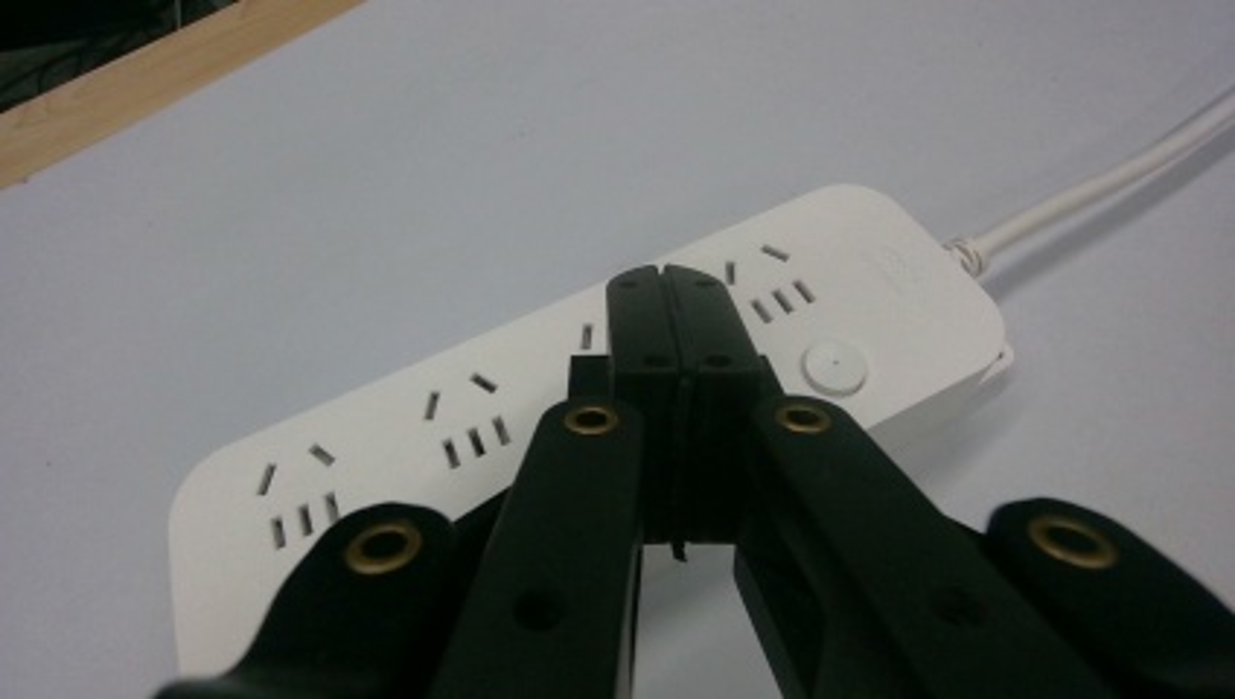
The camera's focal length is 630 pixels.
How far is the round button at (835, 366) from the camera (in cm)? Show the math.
Real size ≈ 1.5 cm
Opposite edges: (802, 366), (866, 366)
Size in pixels = 866 - 802 = 64 px
Depth = focal length * real size / size in pixels = 630 * 1.5 / 64 = 14.8 cm
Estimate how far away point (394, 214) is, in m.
0.238
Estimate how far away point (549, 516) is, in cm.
6.2
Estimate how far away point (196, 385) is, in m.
0.206
